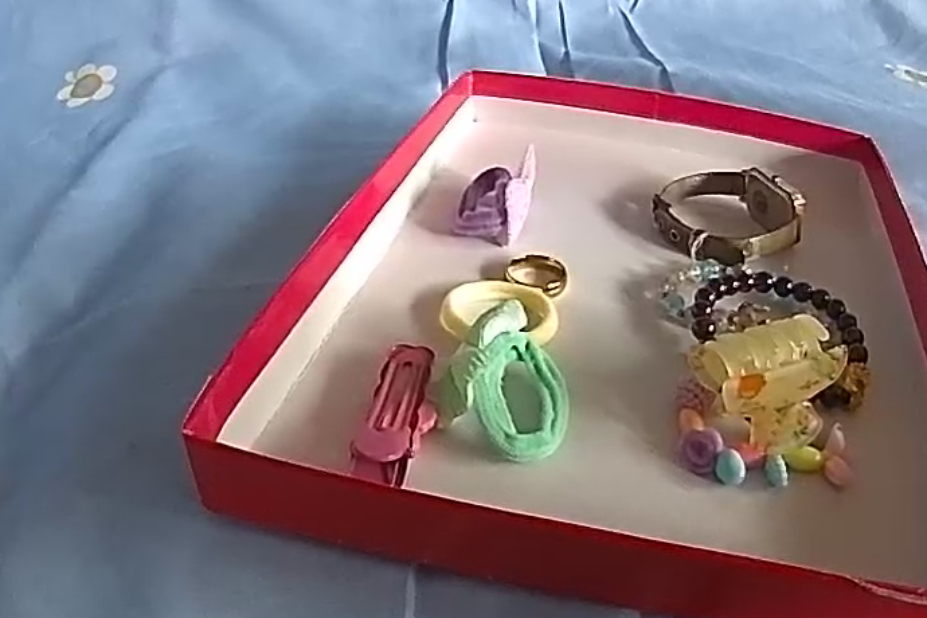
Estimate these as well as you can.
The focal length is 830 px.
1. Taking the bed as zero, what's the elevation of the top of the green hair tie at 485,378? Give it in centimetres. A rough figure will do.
It reaches 2 centimetres.
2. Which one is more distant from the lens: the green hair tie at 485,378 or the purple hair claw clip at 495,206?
The purple hair claw clip is more distant.
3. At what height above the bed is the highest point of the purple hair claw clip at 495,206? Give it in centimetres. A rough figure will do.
It reaches 2 centimetres.
